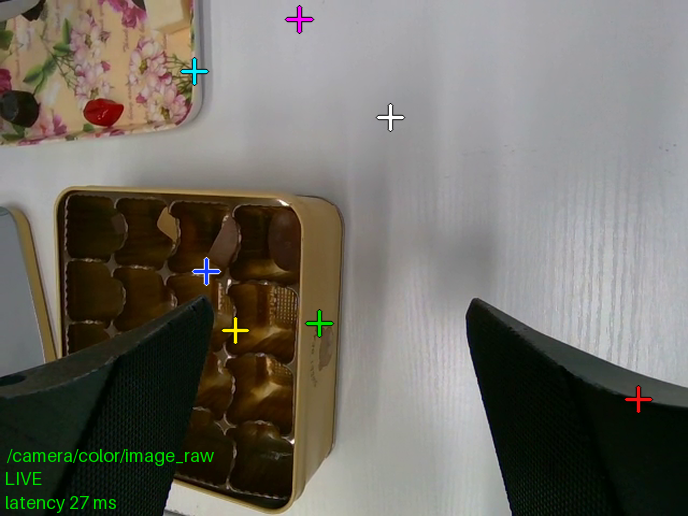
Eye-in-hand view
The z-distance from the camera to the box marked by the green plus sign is 23.9 cm.
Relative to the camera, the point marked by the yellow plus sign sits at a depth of 24.4 cm.
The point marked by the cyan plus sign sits 28.1 cm from the camera.
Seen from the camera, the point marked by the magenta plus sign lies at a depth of 26.1 cm.
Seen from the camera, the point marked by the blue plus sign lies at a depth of 25.1 cm.
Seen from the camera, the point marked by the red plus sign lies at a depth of 6.4 cm.
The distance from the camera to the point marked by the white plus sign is 24.8 cm.
